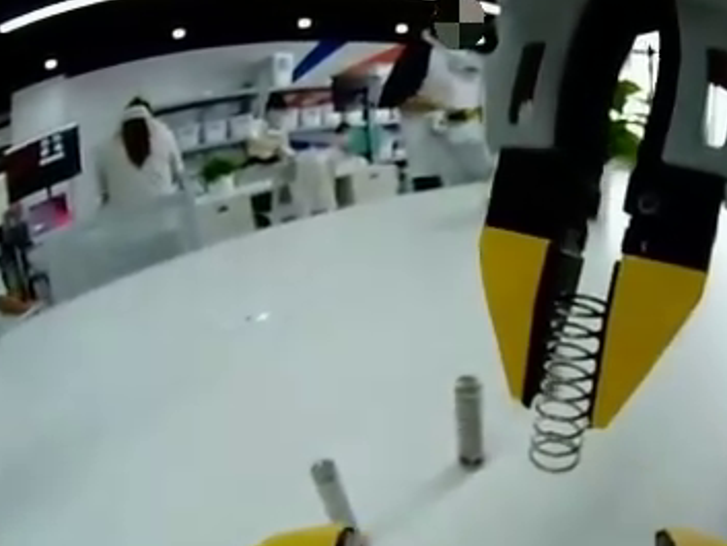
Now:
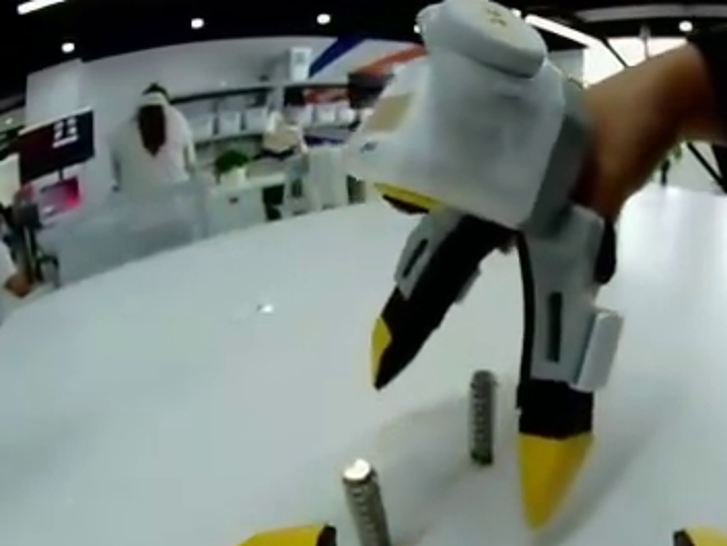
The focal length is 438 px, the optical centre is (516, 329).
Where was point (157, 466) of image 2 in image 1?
[156, 481]
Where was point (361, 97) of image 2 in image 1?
[345, 100]
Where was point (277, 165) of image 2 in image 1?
[264, 172]
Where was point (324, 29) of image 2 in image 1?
[306, 34]
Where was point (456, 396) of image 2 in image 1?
[443, 402]
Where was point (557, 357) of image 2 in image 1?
moved
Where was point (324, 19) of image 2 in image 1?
[305, 23]
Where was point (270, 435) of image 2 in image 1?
[265, 445]
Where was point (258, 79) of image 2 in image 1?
[242, 86]
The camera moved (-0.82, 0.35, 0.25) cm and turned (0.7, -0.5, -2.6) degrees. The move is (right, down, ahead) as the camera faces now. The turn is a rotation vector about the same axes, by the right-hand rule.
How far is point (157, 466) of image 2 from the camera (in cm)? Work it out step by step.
In image 1: (156, 481)
Lens distortion: too large to triangulate
Depth ≈ 20.9 cm
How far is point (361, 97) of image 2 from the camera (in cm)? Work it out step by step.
In image 1: (345, 100)
Lens distortion: too large to triangulate
Depth ≈ 354.2 cm
